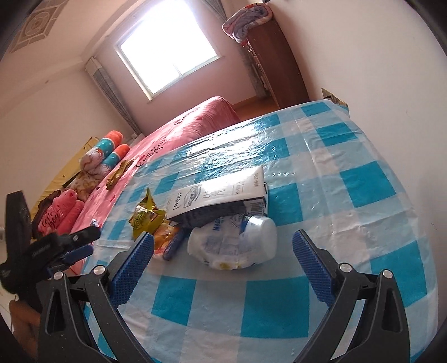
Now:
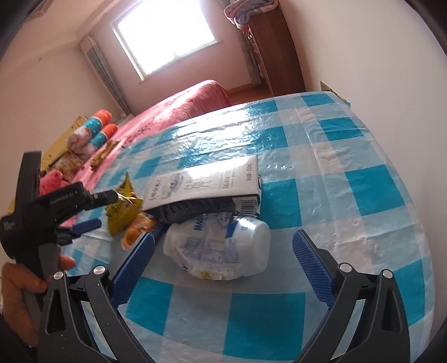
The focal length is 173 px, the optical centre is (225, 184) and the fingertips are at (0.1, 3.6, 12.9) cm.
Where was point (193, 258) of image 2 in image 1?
[213, 253]
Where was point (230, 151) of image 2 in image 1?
[240, 164]
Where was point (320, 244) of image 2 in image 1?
[318, 235]
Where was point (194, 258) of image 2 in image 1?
[214, 253]
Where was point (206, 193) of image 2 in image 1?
[221, 199]
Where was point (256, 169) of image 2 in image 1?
[262, 176]
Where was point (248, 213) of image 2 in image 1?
[257, 213]
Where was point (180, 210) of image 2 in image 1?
[200, 216]
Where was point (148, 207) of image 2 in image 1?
[172, 215]
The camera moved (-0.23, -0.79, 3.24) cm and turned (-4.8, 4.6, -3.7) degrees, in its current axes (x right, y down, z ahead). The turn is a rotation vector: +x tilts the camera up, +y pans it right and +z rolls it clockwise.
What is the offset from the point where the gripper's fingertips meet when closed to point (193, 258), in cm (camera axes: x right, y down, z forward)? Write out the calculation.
Same point in image 1: (213, 253)
Lens distortion: small
With the camera's turn undone = (213, 253) rotated by (4.8, -4.6, 3.7) degrees = (196, 236)
Shift in y = 236 - 258 = -22 px
Pixels from centre = 236 - 184 = 52 px
Depth = (focal length * move down - pixels from centre * move ahead) / shift = (173 * (-0.79) - 52 * 3.24) / (-22) = (-136.67 - 168.48) / (-22) = -305.15 / (-22) = 13.9 cm
Right of the camera: about -2.8 cm
Down from the camera: about 6.5 cm
Offset = (right, down, depth) - fingertips = (-2.8, 6.5, 13.9) - (0.1, 3.6, 12.9) = (-2.9, 2.9, 1.0) cm
If I closed now, would that point be between the fingertips? no
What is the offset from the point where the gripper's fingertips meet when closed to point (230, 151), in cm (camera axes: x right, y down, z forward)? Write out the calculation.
Same point in image 1: (240, 164)
Lens distortion: small
With the camera's turn undone = (240, 164) rotated by (4.8, -4.6, 3.7) degrees = (228, 150)
Shift in x = 228 - 230 = -2 px, too small to triangulate
Depth: about 24.4 cm
Right of the camera = (x - centre x) * depth / focal length = (230 - 225) * 24.4 / 173 = 0.7 cm
Down from the camera = (y - centre y) * depth / focal length = (151 - 184) * 24.4 / 173 = -4.7 cm
Offset = (right, down, depth) - fingertips = (0.7, -4.7, 24.4) - (0.1, 3.6, 12.9) = (0.6, -8.3, 11.5) cm
If I closed now, would that point be between the fingertips? no
